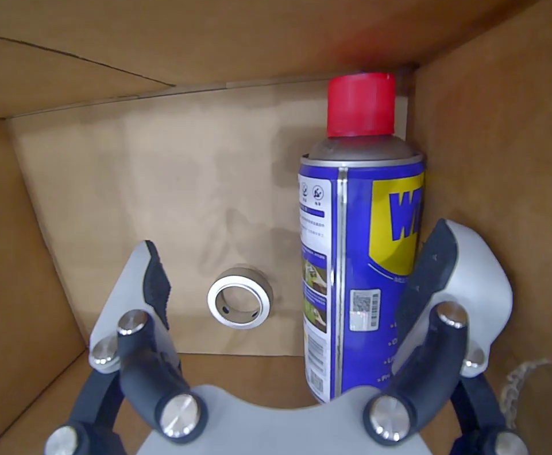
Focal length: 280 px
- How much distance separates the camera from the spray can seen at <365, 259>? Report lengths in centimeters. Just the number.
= 13.0
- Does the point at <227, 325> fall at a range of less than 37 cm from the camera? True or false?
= true
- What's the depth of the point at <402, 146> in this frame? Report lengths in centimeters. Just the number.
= 12.7
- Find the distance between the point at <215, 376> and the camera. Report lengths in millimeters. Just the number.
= 234
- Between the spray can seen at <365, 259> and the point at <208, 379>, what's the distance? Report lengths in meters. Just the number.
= 0.182
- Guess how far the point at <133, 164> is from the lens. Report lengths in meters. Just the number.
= 0.204
